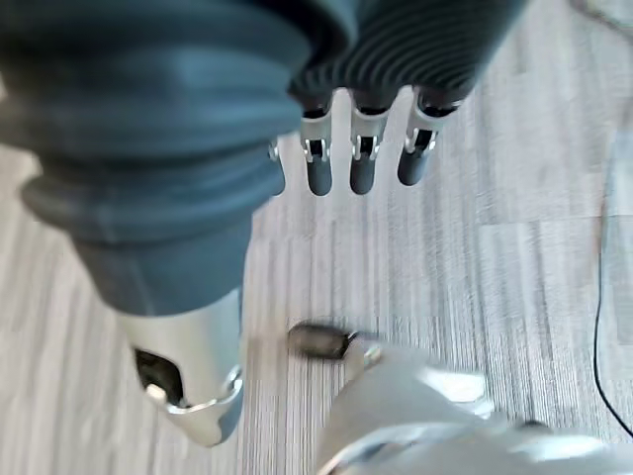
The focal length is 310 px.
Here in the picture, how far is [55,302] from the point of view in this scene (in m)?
0.86

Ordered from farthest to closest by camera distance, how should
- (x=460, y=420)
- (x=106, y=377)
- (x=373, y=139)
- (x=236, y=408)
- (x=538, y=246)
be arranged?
(x=106, y=377)
(x=538, y=246)
(x=460, y=420)
(x=373, y=139)
(x=236, y=408)

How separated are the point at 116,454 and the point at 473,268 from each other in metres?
0.86

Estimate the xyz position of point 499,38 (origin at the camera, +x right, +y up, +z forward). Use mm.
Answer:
(44, 48, 71)

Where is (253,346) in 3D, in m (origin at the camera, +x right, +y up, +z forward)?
(-0.104, -0.199, 0.663)

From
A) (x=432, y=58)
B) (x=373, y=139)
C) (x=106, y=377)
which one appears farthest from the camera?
(x=106, y=377)

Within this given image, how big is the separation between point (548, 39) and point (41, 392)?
143.0cm

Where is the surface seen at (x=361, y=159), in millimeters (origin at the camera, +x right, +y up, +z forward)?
(31, 49, 165)

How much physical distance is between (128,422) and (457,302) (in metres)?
0.75

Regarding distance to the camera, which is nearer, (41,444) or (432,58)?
(432,58)

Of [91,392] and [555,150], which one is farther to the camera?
[91,392]

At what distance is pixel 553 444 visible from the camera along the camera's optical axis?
0.18 m

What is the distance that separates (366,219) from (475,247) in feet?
0.68

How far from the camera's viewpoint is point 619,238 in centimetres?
53.5

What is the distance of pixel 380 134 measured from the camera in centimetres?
14.9

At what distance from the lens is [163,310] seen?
50 millimetres

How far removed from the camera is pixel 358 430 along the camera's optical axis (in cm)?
24.5

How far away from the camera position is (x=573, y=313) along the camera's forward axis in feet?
1.75

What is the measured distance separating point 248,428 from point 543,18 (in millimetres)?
1033

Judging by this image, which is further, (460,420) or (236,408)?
(460,420)

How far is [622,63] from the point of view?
22.88 inches

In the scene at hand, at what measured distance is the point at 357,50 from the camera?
0.06 m

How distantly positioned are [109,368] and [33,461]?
32.6cm
